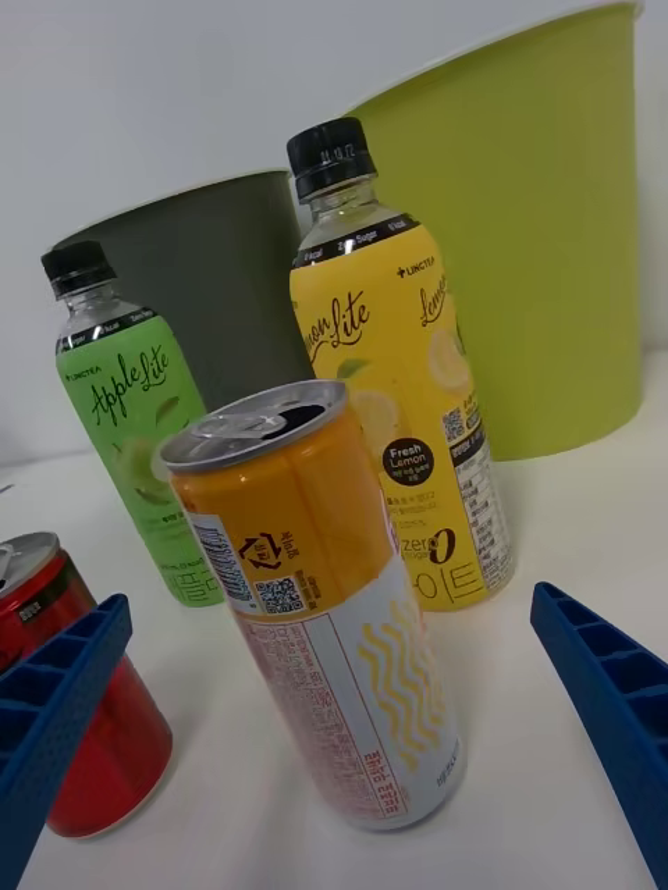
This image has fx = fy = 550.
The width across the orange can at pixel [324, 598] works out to 0.046 metres.
